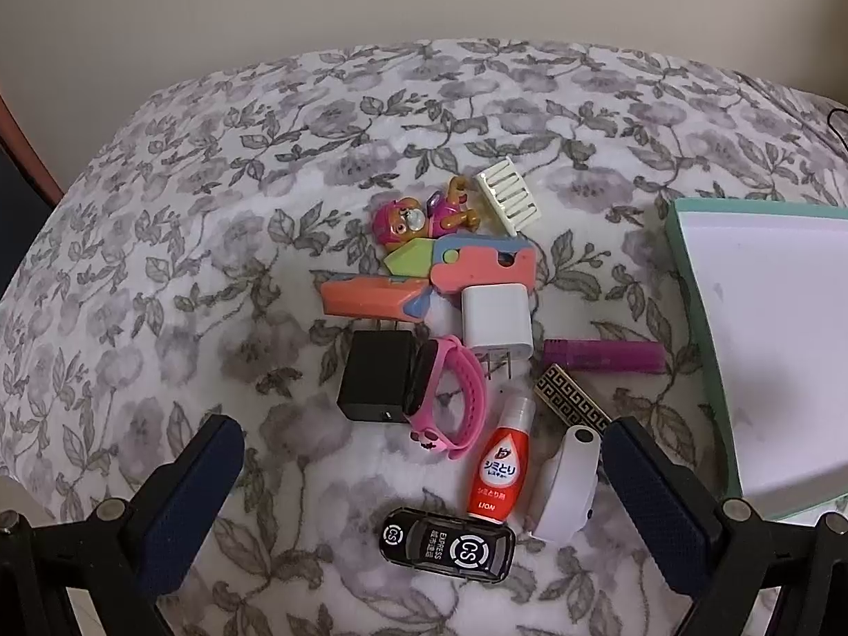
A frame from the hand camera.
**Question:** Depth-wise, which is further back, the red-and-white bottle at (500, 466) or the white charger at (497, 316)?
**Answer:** white charger

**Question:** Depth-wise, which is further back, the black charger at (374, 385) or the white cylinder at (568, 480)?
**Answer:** black charger

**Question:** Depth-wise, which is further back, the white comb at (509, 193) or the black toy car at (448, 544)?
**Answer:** white comb

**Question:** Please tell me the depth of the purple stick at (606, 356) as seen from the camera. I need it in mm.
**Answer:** 244

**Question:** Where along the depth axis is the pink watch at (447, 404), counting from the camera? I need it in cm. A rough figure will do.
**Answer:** 26

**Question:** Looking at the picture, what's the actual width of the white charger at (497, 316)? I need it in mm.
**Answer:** 42

